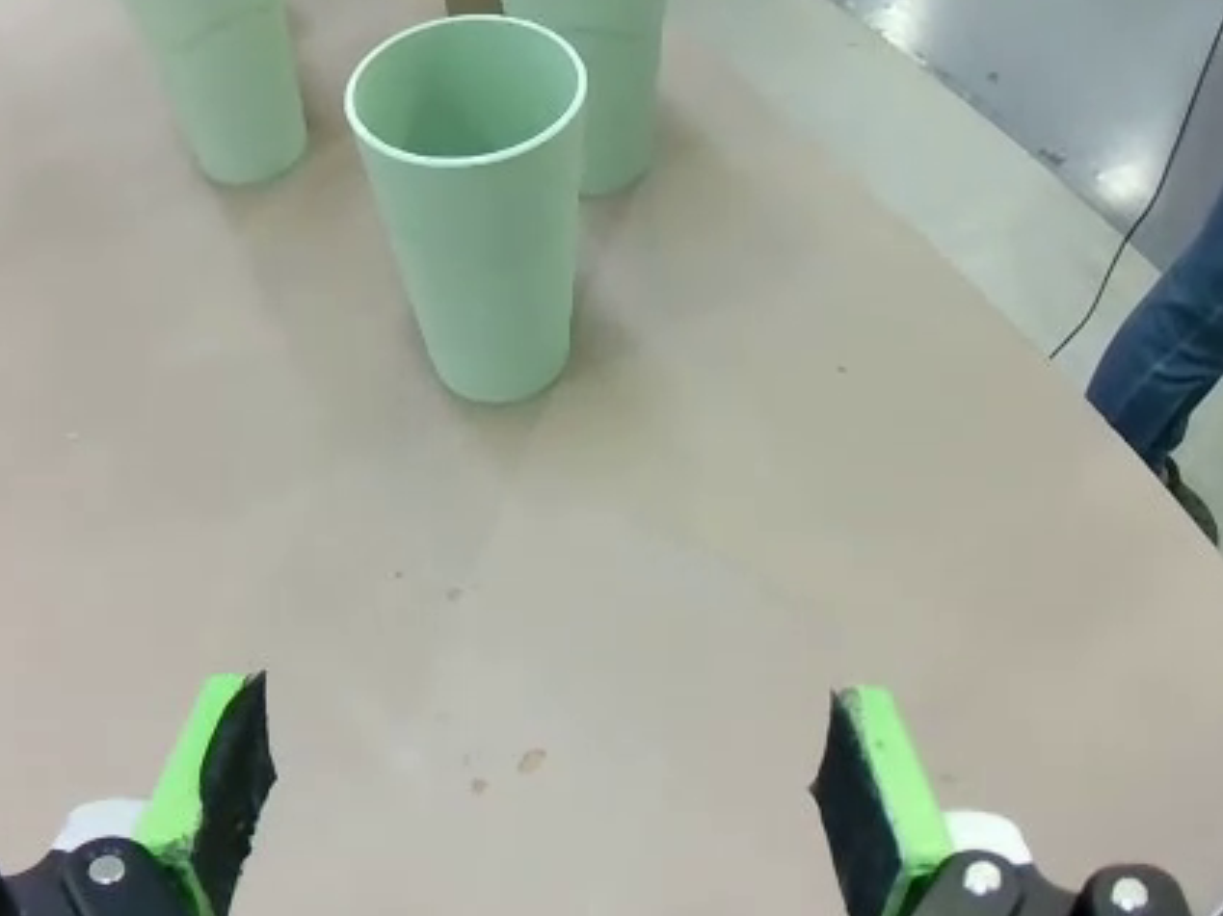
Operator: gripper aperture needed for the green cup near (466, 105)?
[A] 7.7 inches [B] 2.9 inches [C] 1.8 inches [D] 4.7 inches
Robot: B
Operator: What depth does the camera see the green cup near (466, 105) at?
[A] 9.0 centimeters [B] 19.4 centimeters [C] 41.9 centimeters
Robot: C
